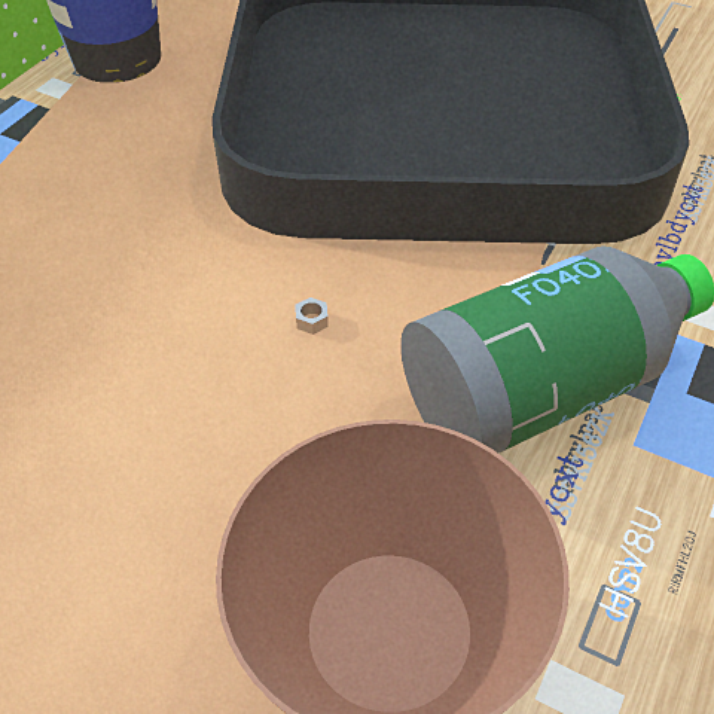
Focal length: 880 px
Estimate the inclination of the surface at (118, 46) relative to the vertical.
6°
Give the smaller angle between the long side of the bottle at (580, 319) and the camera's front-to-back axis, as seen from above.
63°
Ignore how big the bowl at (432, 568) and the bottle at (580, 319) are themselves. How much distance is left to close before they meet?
2 centimetres
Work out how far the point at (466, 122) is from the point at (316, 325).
20 centimetres
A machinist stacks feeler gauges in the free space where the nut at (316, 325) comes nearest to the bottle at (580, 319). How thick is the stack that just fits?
6 centimetres
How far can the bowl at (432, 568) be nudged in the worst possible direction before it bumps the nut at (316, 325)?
11 centimetres
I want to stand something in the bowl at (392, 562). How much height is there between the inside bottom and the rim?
6 centimetres
